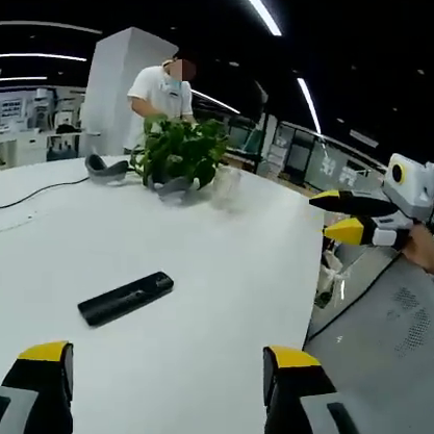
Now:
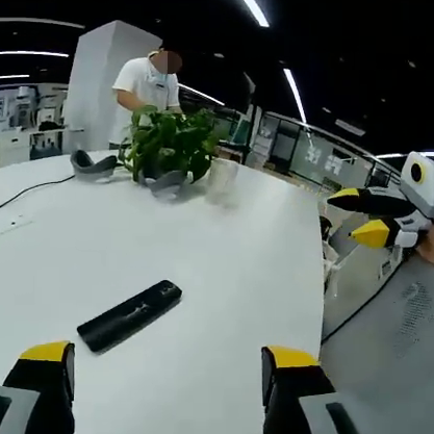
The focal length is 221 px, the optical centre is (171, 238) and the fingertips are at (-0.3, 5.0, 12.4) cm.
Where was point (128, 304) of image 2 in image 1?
[125, 288]
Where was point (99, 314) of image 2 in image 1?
[98, 295]
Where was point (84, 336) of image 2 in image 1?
[84, 313]
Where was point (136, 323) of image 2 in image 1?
[131, 304]
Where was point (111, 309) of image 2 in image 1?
[110, 292]
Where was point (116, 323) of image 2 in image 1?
[113, 303]
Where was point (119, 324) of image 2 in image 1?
[115, 304]
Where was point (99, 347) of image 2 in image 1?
[96, 321]
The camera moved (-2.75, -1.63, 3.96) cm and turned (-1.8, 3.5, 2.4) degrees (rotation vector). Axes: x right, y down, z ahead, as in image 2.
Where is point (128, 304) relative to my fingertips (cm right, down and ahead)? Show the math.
In image 1: (125, 288)
Lens distortion: small
With the camera's turn undone = (125, 288) rotated by (1.8, -3.5, -2.4) degrees = (113, 284)
Parallax in y = 284 − 304 = -20 px
Pixels from centre = 284 − 238 = 46 px
Depth = (focal length × move down − pixels from centre × move ahead) ÷ parallax = (221 × (-1.63) − 46 × 3.96) ÷ (-20) = (-360.23 − 182.16) ÷ (-20) = -542.39 ÷ (-20) = 27.1 cm
Right of the camera ≈ -5.6 cm
Down from the camera ≈ 8.5 cm
Offset = (right, down, depth) − fingertips = (-5.6, 8.5, 27.1) − (-0.3, 5.0, 12.4) = (-5.3, 3.5, 14.7) cm
If I closed now, would that point be between the fingertips? no
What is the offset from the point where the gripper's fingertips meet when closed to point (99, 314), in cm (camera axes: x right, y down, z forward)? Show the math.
In image 1: (98, 295)
Lens distortion: small
With the camera's turn undone = (98, 295) rotated by (1.8, -3.5, -2.4) degrees = (86, 292)
Parallax in y = 292 − 314 = -22 px
Pixels from centre = 292 − 238 = 54 px
Depth = (focal length × move down − pixels from centre × move ahead) ÷ parallax = (221 × (-1.63) − 54 × 3.96) ÷ (-22) = (-360.23 − 213.84) ÷ (-22) = -574.07 ÷ (-22) = 26.1 cm
Right of the camera ≈ -9.2 cm
Down from the camera ≈ 9.8 cm
Offset = (right, down, depth) − fingertips = (-9.2, 9.8, 26.1) − (-0.3, 5.0, 12.4) = (-8.9, 4.8, 13.7) cm
If I closed now, would that point be between the fingertips? no
